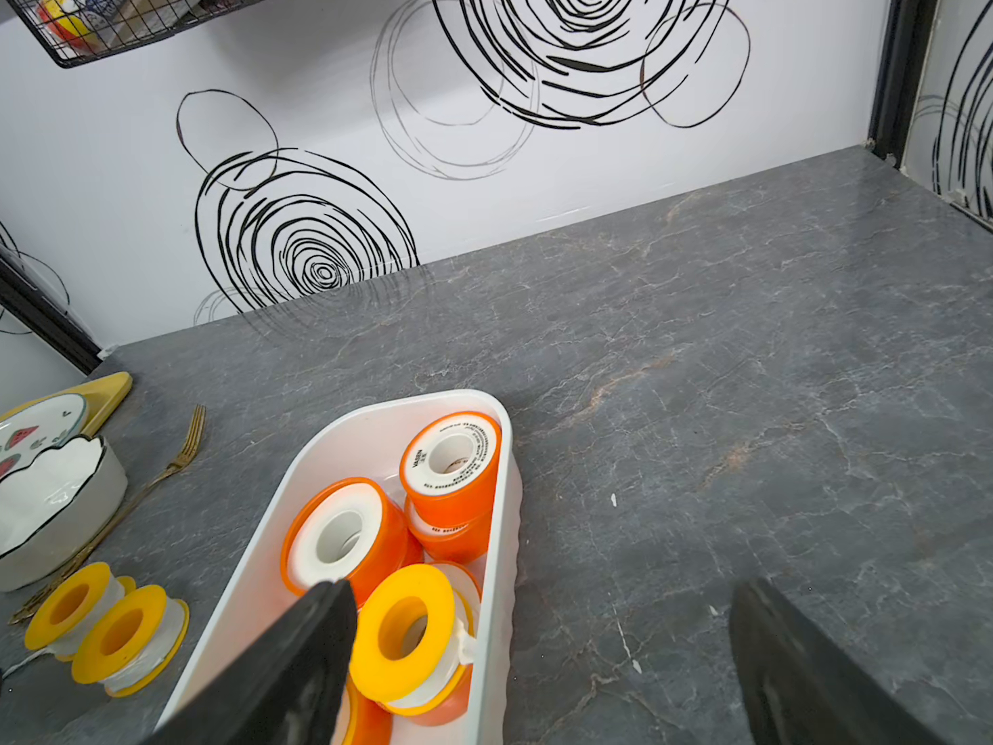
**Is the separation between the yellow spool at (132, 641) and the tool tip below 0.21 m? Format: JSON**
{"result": false}

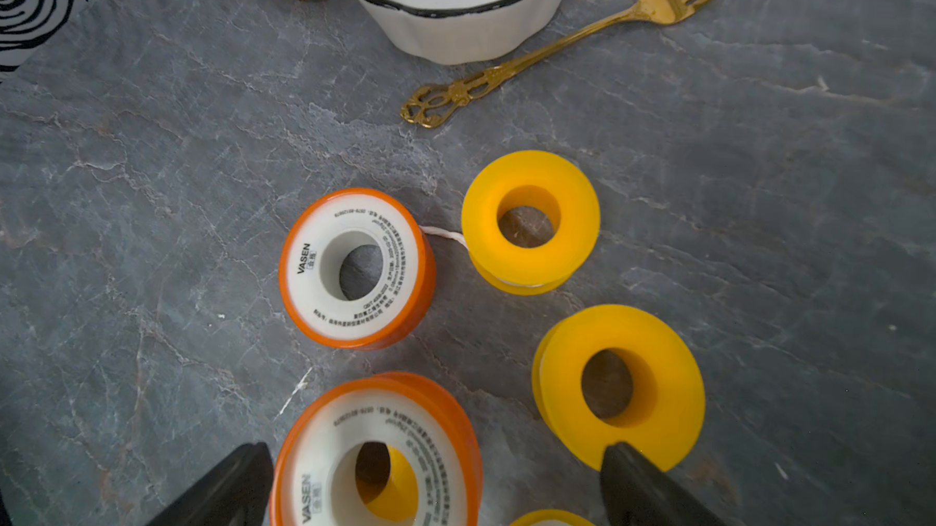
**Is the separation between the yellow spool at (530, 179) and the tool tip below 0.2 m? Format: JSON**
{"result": true}

